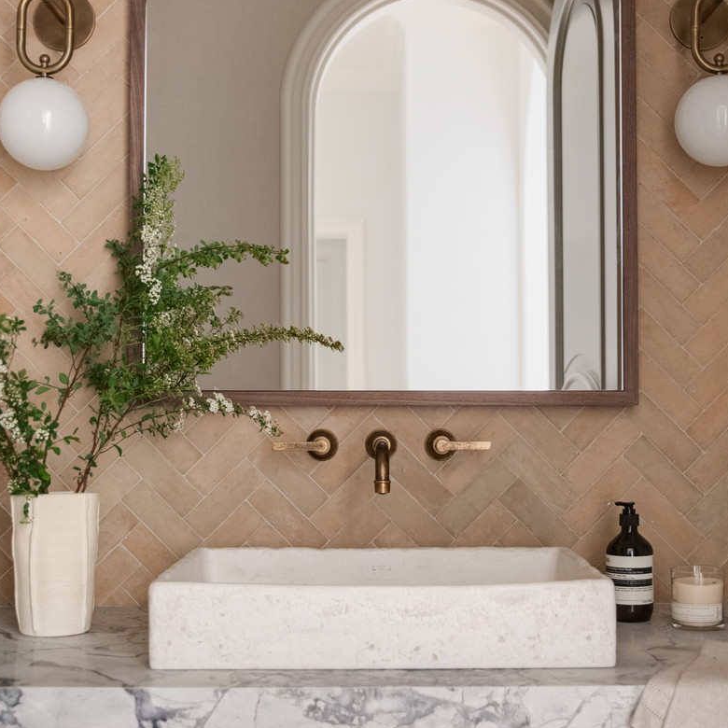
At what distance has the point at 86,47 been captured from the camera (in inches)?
72.9

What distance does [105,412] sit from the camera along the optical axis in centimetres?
170

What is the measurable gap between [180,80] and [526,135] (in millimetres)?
634

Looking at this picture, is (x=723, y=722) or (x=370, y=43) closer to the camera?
(x=723, y=722)

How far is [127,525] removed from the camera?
183 centimetres

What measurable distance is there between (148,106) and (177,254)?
0.30 m

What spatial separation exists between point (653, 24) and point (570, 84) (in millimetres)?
198

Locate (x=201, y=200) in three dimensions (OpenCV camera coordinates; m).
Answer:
(-0.29, -0.29, 1.82)

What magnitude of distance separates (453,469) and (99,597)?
0.66 m

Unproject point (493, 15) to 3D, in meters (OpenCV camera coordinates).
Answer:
(0.23, -0.63, 1.81)

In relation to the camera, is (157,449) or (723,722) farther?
(157,449)

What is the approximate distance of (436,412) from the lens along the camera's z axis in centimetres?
182

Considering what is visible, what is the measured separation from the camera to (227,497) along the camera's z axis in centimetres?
182

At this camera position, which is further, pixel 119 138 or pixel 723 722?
pixel 119 138

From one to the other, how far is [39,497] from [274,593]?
0.44 m

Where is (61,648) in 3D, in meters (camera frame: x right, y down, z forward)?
(-0.44, 0.41, 1.51)

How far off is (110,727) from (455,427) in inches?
30.9

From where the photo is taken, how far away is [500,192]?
1.80 meters

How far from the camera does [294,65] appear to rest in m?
1.82

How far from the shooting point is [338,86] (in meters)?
1.81

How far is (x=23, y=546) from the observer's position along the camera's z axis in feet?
5.19
